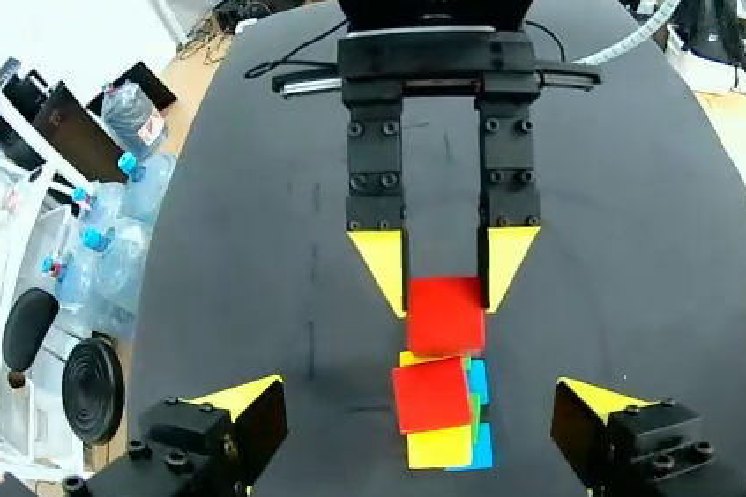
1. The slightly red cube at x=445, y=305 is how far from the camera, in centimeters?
15.4 centimeters
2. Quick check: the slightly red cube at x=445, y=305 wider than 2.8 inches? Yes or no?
No
